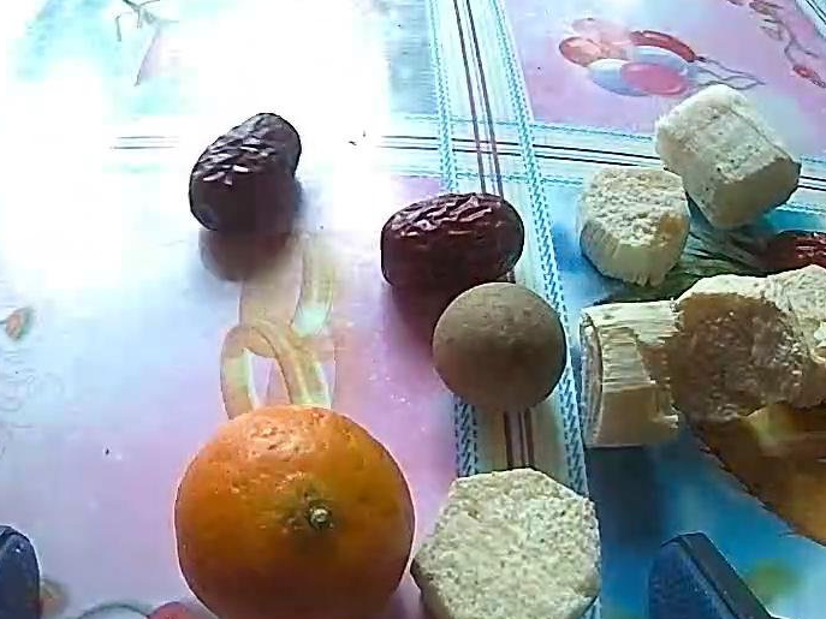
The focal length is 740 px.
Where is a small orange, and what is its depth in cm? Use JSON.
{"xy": [295, 510], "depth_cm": 9.0}
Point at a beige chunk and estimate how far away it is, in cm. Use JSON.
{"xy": [509, 564], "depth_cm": 9.7}
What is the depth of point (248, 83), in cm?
18.4
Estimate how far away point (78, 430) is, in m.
0.127
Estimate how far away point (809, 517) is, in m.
0.117
